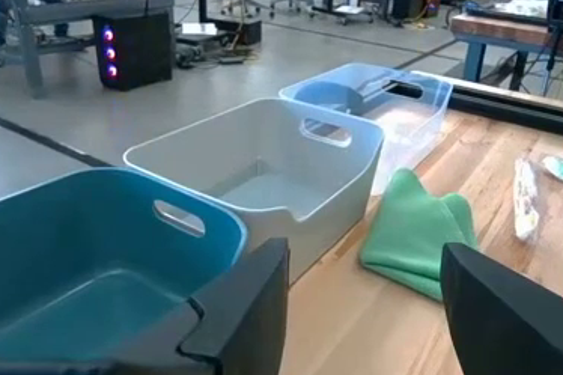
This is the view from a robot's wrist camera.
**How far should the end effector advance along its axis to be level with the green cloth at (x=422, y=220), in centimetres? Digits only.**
28.8

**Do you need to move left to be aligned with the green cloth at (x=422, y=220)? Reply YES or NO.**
NO.

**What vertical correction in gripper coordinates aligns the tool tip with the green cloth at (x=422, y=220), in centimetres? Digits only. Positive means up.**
-11.6

